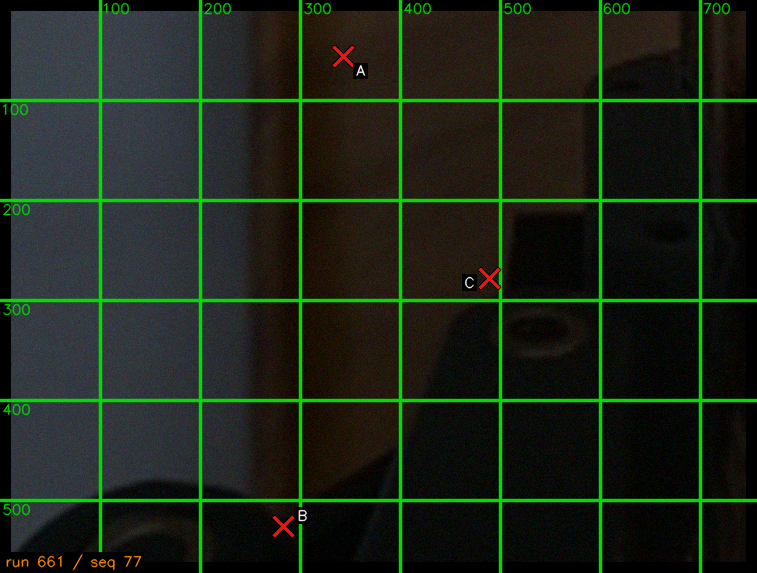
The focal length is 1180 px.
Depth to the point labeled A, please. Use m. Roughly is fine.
Maybe 0.13 m.
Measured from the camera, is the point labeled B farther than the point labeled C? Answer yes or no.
no
